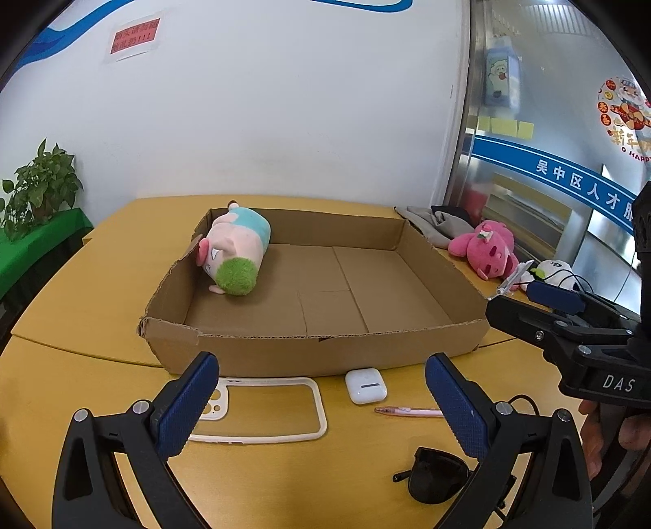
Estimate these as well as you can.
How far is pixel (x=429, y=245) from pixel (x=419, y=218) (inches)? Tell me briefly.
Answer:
Between pixel (x=429, y=245) and pixel (x=419, y=218), the distance is 16.0 inches.
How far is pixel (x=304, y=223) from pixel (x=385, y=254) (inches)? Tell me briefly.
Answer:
Between pixel (x=304, y=223) and pixel (x=385, y=254), the distance is 7.9 inches.
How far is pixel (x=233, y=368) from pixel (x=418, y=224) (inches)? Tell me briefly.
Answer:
Between pixel (x=233, y=368) and pixel (x=418, y=224), the distance is 28.3 inches.
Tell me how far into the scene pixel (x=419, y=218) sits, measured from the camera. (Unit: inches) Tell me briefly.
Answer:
Pixel (x=419, y=218) appears at a camera distance of 32.2 inches.
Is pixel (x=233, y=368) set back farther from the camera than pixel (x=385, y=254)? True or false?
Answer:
false
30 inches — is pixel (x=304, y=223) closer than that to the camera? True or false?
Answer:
true
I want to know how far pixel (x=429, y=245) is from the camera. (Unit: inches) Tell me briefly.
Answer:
The camera is separated from pixel (x=429, y=245) by 18.3 inches.
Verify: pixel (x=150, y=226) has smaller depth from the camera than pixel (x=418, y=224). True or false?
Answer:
true
